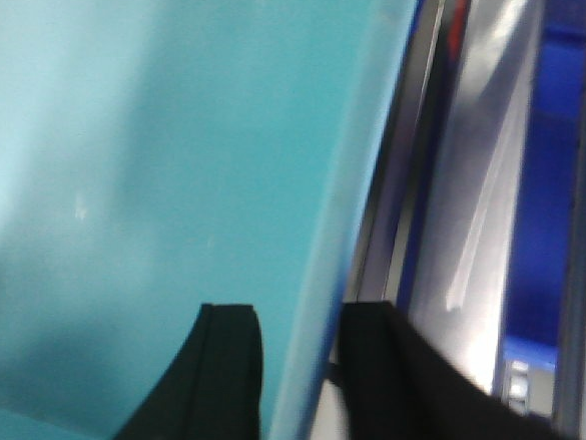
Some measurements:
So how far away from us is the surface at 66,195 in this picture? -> Around 22 centimetres
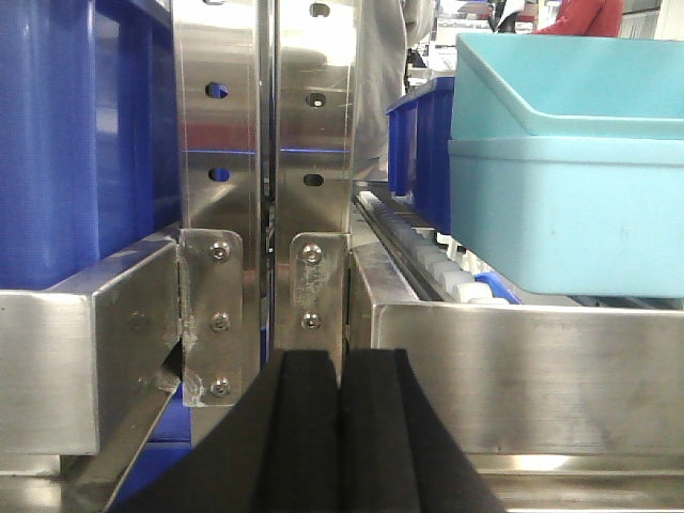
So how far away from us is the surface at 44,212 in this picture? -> Around 26 centimetres
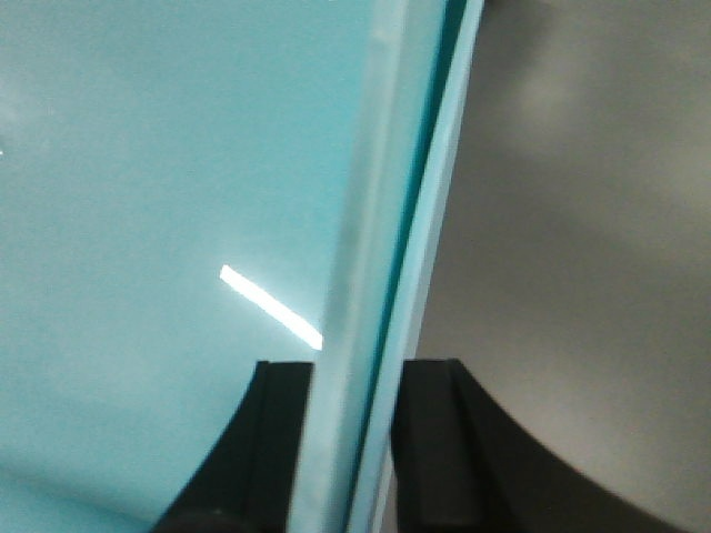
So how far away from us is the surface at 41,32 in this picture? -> Around 21 centimetres
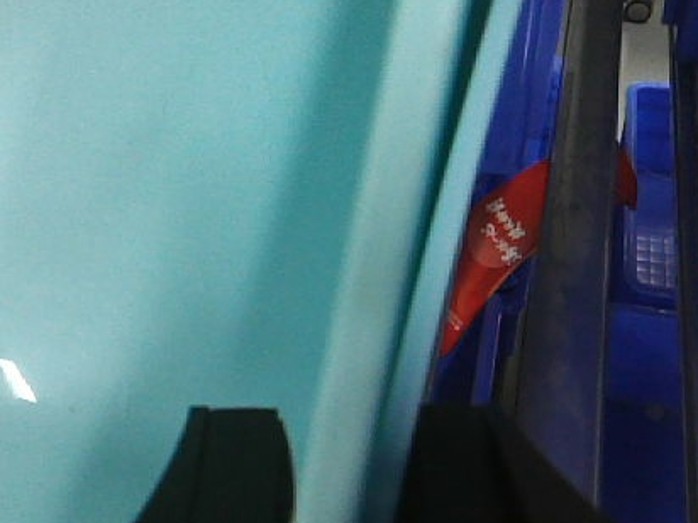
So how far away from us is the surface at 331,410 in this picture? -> Around 11 centimetres
